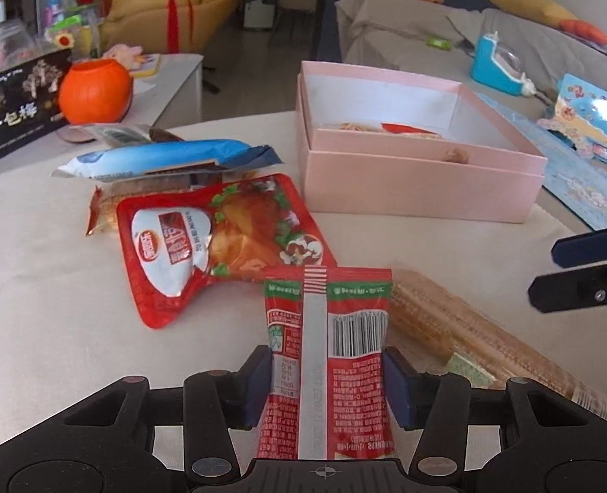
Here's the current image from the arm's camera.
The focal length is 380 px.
The range from the camera to the red chicken pouch at [216, 238] is 0.218 meters.
The nearer to the camera, of the pink box at [415, 182] and the blue packet at [170, 159], is the blue packet.
The camera is separated from the spot at pixel [107, 193] by 0.245 meters.
Measured from the camera, the spot at pixel [434, 86] is 0.402 meters away.
Relative to the camera, the red snack packet at [329, 335] sits at a depth of 0.146 meters.
The range from the camera to the spot at pixel [368, 50] is 1.428 meters.
The z-distance from the camera to the spot at pixel [231, 116] is 1.684 meters.
Along the camera's viewing axis, the spot at pixel [550, 108] is 0.867 meters out.
